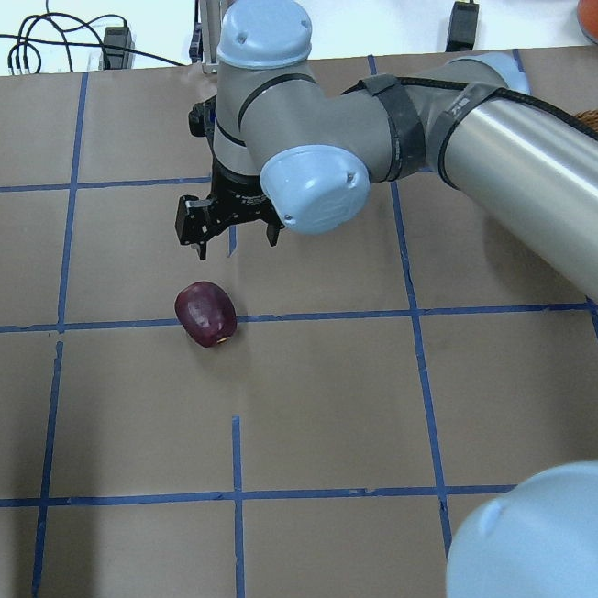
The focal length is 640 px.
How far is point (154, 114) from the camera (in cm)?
104.4
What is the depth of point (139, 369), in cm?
86.3
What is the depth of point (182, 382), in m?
0.851
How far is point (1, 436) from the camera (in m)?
0.834
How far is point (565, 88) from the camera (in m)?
1.017
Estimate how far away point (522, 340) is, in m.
0.850
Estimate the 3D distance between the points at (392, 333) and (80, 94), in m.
0.648
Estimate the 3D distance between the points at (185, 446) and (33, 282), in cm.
33.3
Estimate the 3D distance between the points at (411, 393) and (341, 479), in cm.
14.7
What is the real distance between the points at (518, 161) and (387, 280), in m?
0.487
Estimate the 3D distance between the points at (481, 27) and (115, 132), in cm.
70.3
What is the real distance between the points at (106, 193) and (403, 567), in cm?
66.6
